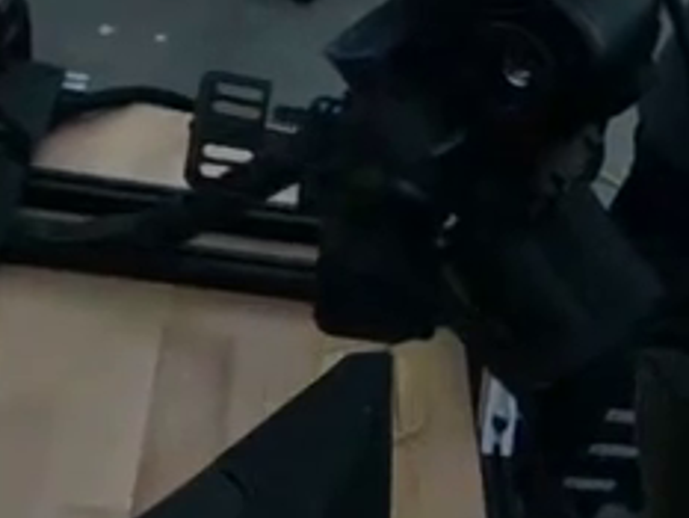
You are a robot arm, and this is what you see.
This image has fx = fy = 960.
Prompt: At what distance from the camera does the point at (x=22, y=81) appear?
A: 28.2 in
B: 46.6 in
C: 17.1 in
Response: A

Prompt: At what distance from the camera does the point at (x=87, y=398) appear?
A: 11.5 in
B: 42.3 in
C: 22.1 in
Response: C

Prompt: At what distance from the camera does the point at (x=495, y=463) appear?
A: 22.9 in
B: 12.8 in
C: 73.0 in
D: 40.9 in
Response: A

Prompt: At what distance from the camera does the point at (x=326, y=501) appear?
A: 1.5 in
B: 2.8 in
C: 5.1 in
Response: B

